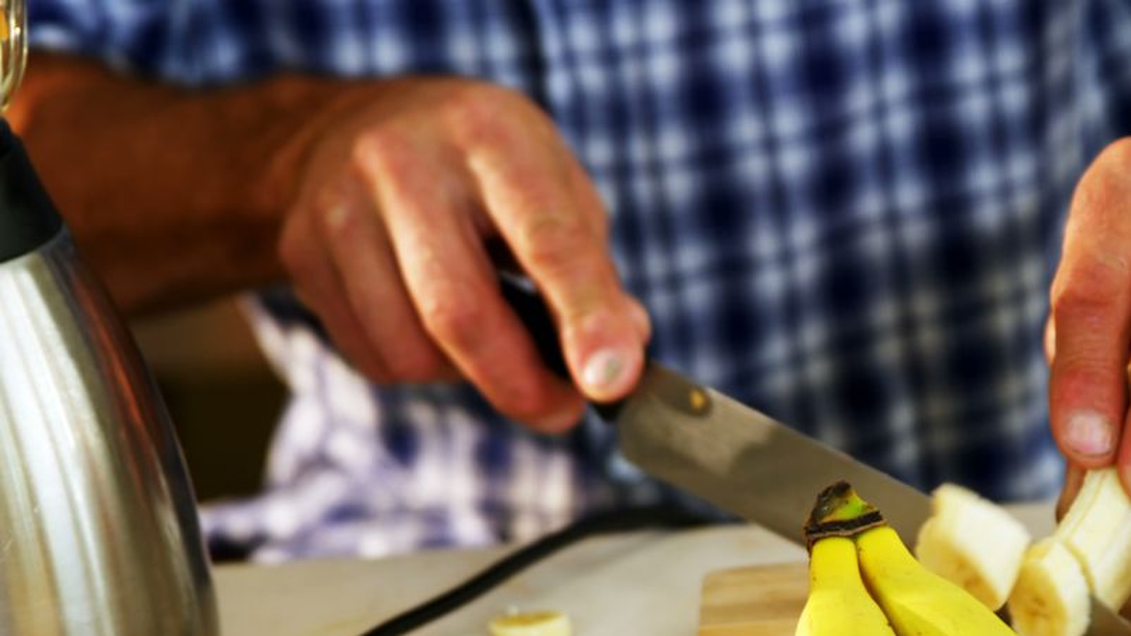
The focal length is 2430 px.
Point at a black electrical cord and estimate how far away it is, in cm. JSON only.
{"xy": [432, 614], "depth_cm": 77.5}
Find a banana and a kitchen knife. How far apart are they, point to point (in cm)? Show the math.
Banana: at (1109, 536), depth: about 73.1 cm
Kitchen knife: at (745, 453), depth: about 77.2 cm
Offset across the image: about 11.3 cm
Depth offset = 77.2 - 73.1 = 4.1 cm
Total distance = sqrt(offset across the image^2 + depth offset^2) = sqrt(11.3^2 + 4.1^2) = 12.0 cm
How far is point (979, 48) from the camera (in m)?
0.964
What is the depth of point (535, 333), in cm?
79.7
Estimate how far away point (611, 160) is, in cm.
95.7
